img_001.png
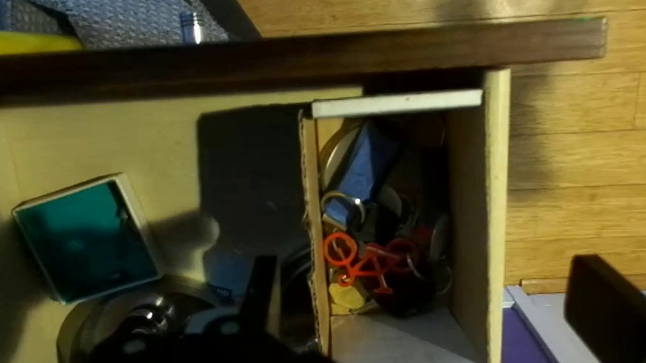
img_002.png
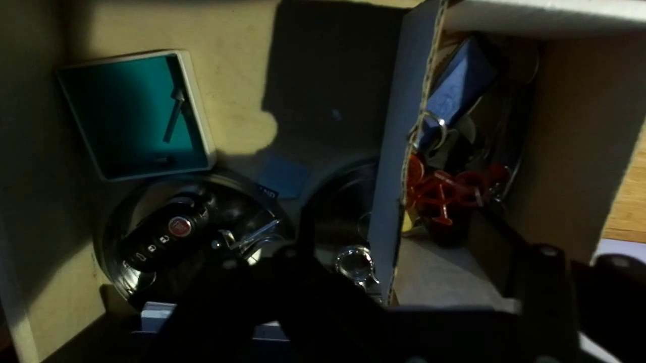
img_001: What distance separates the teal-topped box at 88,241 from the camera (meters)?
0.343 m

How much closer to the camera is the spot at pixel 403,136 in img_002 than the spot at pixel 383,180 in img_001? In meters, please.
0.151 m

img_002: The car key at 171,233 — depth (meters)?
0.243 m

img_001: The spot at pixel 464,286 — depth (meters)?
0.308 m

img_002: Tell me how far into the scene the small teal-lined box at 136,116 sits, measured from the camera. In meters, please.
0.224 m

